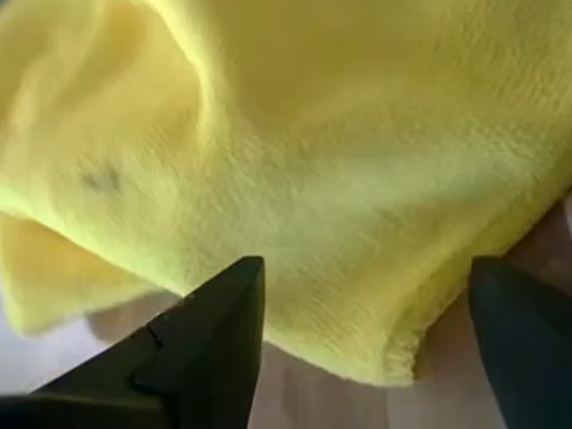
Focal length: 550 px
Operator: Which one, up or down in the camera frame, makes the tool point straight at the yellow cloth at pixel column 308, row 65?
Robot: up
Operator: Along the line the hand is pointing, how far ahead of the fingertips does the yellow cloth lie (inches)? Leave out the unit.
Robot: 1.8
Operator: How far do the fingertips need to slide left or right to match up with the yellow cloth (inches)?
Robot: 0.6 left
